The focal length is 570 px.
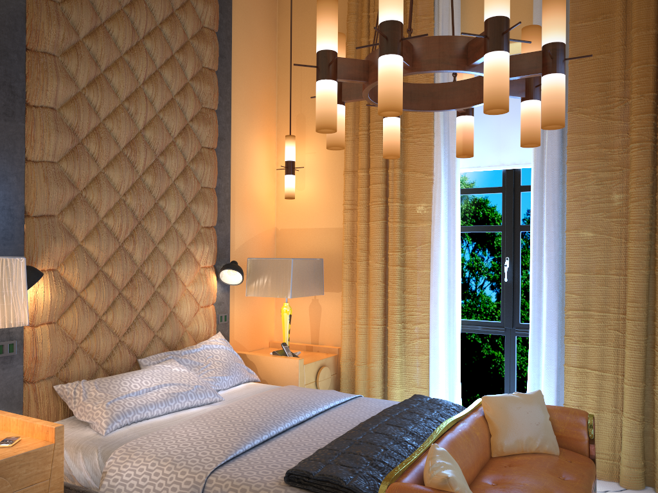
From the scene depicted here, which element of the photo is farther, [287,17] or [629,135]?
[287,17]

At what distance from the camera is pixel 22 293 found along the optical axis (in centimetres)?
243

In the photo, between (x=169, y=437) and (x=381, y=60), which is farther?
(x=169, y=437)

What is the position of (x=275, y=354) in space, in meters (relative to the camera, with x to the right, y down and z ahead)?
(-0.41, 0.73, 4.35)

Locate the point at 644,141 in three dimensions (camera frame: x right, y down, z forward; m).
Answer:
(1.94, -0.72, 3.52)

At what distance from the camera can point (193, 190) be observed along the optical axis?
4043 mm

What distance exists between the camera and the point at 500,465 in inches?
114

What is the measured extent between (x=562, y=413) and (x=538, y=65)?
1.90 metres

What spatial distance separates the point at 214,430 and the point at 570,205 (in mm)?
2674

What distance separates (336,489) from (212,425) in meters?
0.89

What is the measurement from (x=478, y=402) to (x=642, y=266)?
1.35m

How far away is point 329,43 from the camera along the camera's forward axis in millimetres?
2266

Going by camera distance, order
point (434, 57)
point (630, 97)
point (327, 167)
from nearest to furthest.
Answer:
point (434, 57) → point (630, 97) → point (327, 167)

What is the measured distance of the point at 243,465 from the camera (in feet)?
8.04

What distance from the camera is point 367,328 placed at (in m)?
4.47

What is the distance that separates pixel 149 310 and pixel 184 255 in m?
0.49

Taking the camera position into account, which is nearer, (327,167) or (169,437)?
(169,437)

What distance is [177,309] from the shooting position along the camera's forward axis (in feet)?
12.9

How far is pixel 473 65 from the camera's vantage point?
2127mm

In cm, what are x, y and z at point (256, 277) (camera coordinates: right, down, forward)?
(-56, 15, 437)

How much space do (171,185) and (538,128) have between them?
243 cm

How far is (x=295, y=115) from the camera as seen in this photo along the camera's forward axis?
5.02m

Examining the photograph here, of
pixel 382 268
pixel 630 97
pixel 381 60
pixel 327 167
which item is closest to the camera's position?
pixel 381 60
